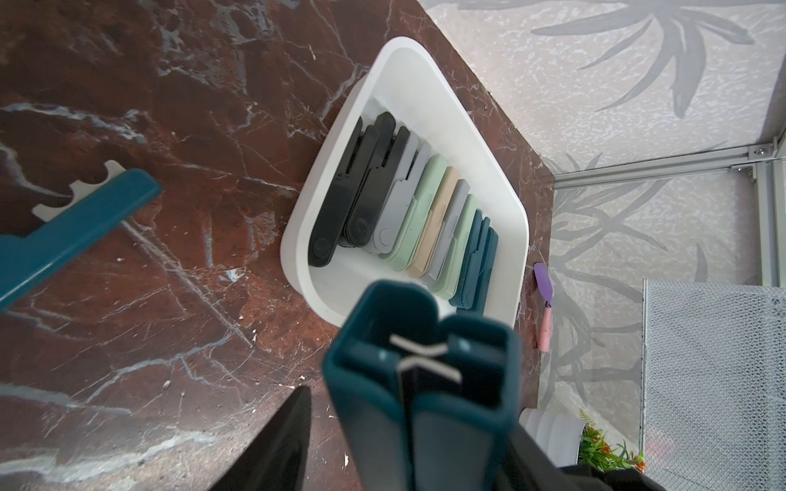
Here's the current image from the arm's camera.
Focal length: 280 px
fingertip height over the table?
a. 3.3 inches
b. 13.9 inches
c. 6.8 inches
c. 6.8 inches
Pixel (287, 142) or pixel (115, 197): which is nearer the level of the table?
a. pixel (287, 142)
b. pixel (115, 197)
a. pixel (287, 142)
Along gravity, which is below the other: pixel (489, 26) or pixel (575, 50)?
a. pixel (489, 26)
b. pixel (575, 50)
a. pixel (489, 26)
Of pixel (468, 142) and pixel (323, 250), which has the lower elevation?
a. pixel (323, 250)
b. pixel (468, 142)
a. pixel (323, 250)
